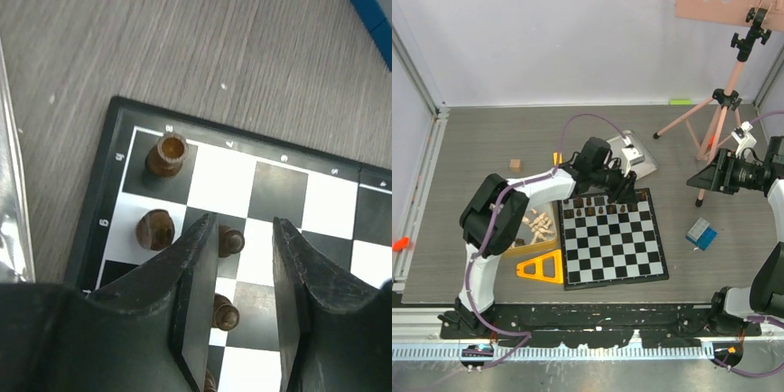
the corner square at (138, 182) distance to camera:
7.4 in
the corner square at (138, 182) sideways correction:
Left by 2.0 in
